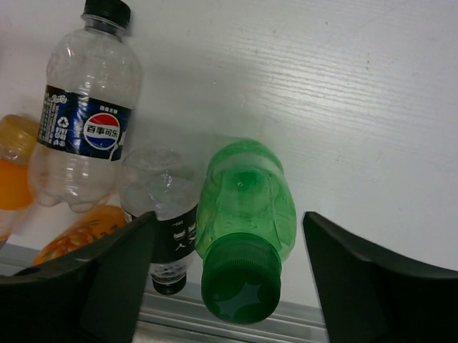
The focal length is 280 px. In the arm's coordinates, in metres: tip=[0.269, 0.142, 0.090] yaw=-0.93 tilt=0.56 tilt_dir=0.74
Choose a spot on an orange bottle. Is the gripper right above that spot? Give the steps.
Orange bottle: at (18, 130)
Where the gripper would land: (228, 217)
Offset right in the picture ≈ -0.165 m
Offset up in the picture ≈ 0.038 m
Picture right, in the arm's axes = (cos(yaw), sin(yaw)) = (cos(-0.93), sin(-0.93)) = (0.598, -0.802)
Picture up, in the arm's axes = (-sin(yaw), cos(yaw)) = (0.802, 0.598)
Move = offset right × picture right + offset up × picture up = -0.165 × (0.598, -0.802) + 0.038 × (0.802, 0.598) = (-0.068, 0.155) m
Target = tip + move = (0.269, 0.142) + (-0.068, 0.155) = (0.201, 0.297) m
Length of the move = √((-0.068)² + 0.155²) = 0.169 m
Lined up (within 0.02 m)? 0.169 ≥ 0.02, so no
